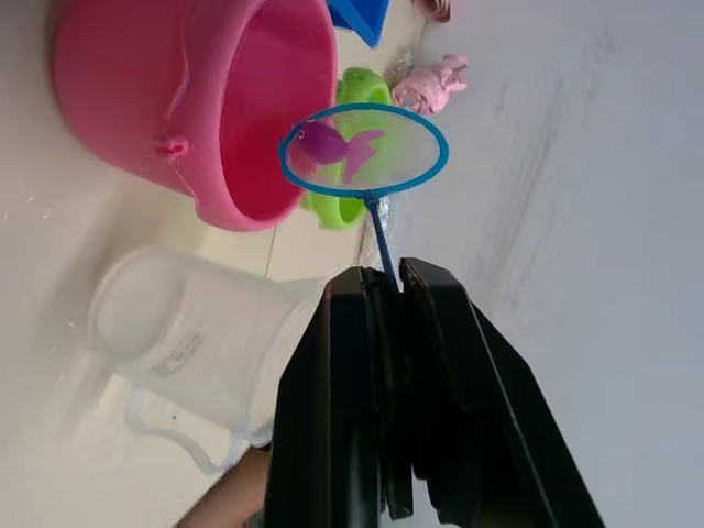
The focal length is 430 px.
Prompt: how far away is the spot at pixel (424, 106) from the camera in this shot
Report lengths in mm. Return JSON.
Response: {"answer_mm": 635}

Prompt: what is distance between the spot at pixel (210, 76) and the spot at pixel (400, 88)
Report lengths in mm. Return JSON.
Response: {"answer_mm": 524}

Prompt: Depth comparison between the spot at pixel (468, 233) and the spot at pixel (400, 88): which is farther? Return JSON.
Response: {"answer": "spot at pixel (468, 233)"}

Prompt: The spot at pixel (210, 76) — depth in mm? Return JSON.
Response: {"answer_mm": 157}

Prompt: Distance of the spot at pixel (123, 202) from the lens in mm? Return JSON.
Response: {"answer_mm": 262}

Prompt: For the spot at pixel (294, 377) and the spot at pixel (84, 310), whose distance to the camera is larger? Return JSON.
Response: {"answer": "spot at pixel (84, 310)"}

